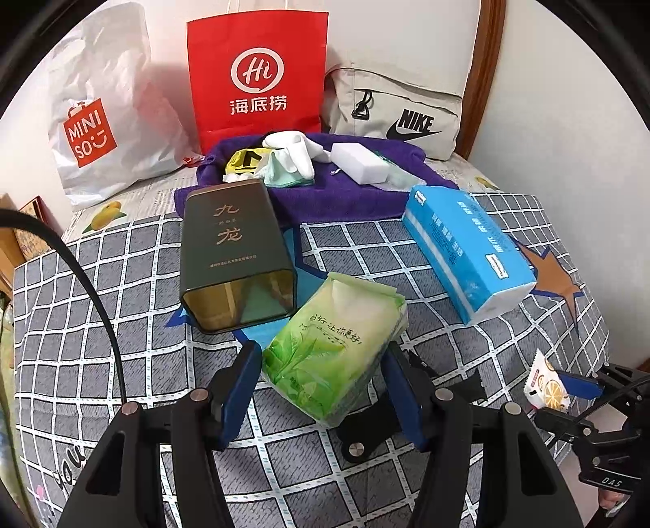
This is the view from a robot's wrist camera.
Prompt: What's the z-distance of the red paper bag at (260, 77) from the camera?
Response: 29.3 cm

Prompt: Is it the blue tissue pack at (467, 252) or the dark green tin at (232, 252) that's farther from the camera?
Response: the blue tissue pack

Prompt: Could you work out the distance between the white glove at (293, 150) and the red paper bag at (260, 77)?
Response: 18.6 cm

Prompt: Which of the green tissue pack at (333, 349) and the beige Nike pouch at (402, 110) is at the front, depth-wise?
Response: the green tissue pack

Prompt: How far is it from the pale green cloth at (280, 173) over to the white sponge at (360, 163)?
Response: 10.6 cm

